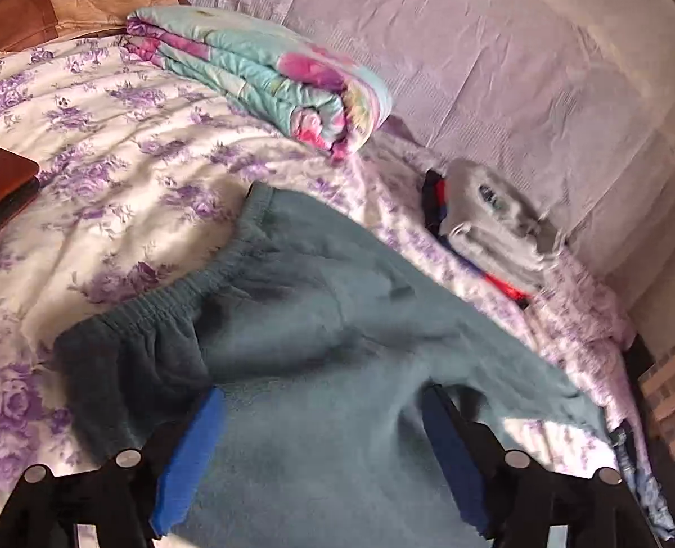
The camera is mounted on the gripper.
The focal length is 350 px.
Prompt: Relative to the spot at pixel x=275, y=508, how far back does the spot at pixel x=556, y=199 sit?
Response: The gap is 0.657 metres.

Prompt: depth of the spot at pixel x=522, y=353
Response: That's 0.401 metres.

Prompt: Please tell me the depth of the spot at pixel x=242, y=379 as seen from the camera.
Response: Roughly 0.139 metres.

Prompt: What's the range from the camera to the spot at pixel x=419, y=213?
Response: Somewhere near 0.581 metres.

